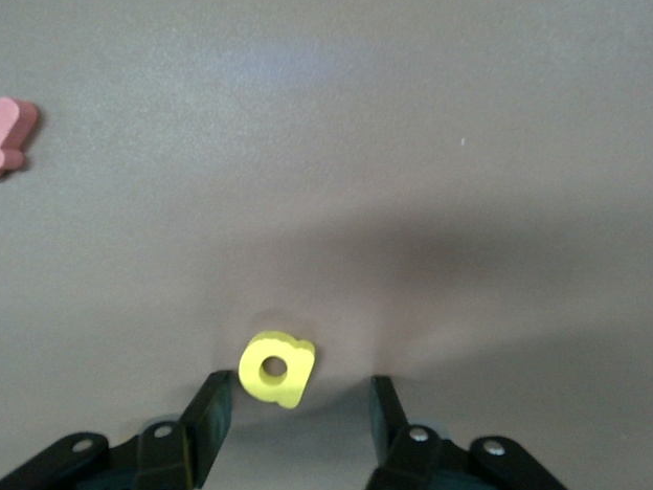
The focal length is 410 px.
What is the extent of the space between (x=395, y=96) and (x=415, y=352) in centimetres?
9.1

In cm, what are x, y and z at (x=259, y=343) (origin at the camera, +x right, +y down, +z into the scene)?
(-2.4, 3.5, 14.3)

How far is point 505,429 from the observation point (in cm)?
15.2

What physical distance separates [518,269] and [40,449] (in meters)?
0.198

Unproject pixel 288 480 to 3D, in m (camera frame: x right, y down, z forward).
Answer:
(-0.015, 0.094, 0.159)

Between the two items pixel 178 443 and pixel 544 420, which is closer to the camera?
pixel 178 443

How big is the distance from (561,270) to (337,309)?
0.265 feet

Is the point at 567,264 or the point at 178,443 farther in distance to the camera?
the point at 567,264

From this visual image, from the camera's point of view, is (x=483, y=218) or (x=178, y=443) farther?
(x=483, y=218)

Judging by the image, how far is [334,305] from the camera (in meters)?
0.147

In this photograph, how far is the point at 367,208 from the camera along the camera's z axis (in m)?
0.141

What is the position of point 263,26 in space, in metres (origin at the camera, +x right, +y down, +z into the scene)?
(-0.021, -0.072, 0.133)

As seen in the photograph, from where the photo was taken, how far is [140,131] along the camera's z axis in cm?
14.0

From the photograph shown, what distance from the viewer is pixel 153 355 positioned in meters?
0.153

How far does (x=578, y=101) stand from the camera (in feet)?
0.435

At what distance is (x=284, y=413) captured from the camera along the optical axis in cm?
15.5

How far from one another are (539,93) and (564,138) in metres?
0.017

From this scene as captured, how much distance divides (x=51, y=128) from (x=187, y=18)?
0.201ft

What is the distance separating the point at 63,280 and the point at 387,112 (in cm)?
13.2

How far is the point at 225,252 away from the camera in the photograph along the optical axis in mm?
146

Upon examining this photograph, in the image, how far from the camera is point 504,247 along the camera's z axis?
14.1 centimetres
